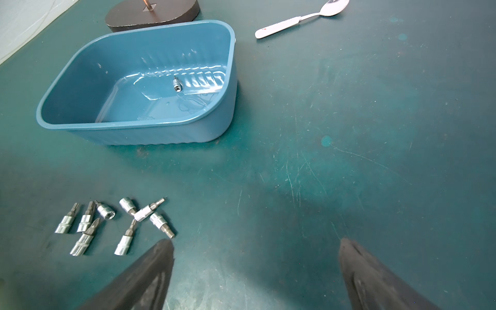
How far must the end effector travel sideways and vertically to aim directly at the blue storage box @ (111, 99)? Left: 24.9 cm, up: 3.0 cm
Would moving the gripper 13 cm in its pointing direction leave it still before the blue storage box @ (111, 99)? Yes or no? Yes
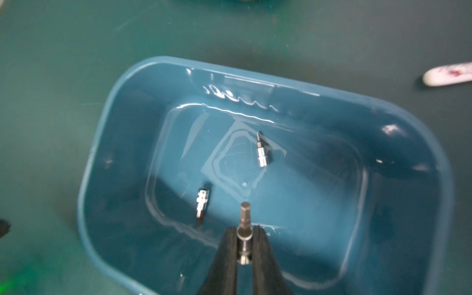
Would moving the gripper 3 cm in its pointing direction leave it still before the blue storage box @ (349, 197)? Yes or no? Yes
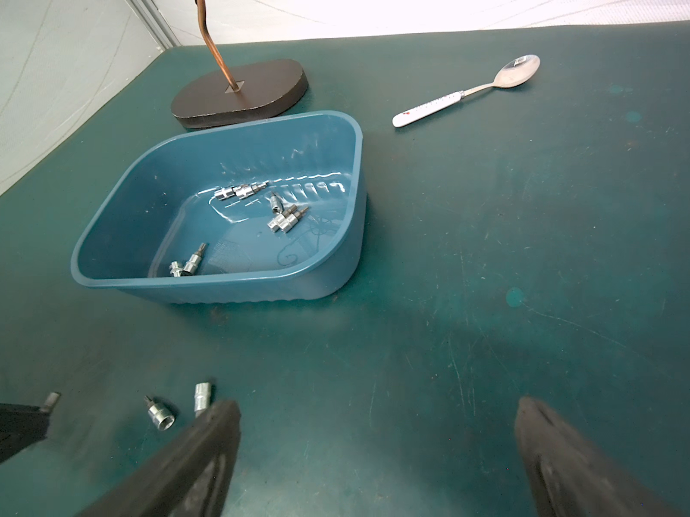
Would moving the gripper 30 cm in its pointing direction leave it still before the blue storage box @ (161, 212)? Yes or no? No
